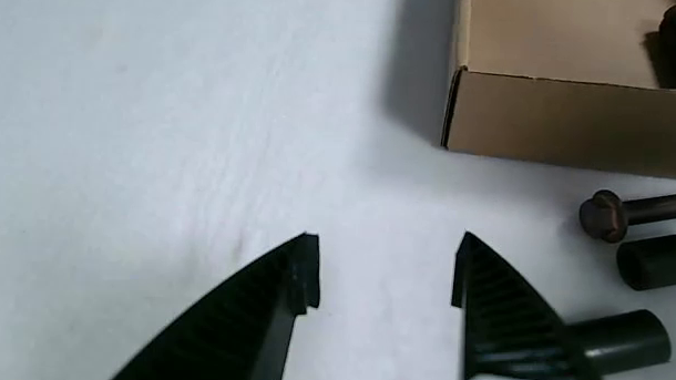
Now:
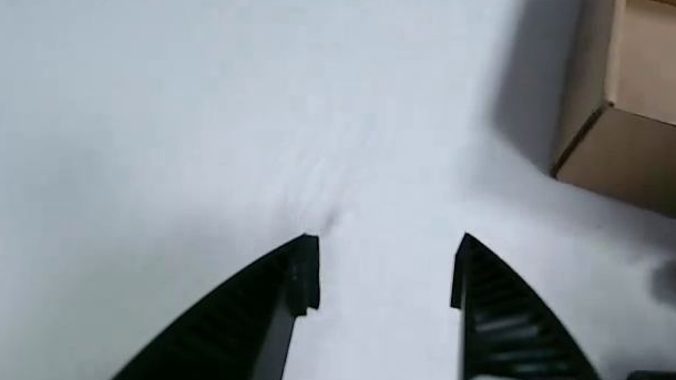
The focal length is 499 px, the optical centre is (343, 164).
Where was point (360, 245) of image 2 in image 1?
hidden
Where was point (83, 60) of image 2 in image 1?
out of view
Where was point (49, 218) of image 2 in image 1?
out of view
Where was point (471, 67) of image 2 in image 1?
[357, 60]
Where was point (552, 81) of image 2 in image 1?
[436, 59]
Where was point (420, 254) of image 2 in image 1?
[326, 254]
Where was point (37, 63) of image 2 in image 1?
out of view
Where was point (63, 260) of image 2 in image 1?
out of view
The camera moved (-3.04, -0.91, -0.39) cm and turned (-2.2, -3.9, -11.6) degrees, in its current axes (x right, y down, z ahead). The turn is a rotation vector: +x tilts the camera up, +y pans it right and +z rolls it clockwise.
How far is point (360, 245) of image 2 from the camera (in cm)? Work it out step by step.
Same point in image 1: hidden, so can't triangulate
Depth: about 20.2 cm
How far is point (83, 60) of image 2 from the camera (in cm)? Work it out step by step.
Same point in image 1: out of view, so can't triangulate
Depth: about 25.3 cm
